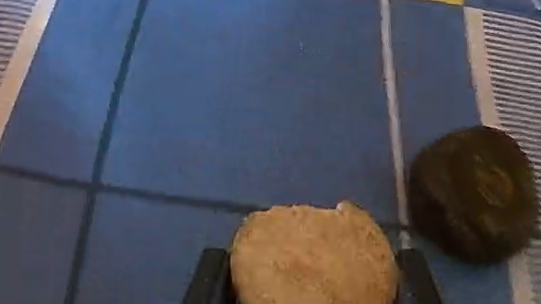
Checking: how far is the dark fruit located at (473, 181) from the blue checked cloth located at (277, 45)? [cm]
8.4
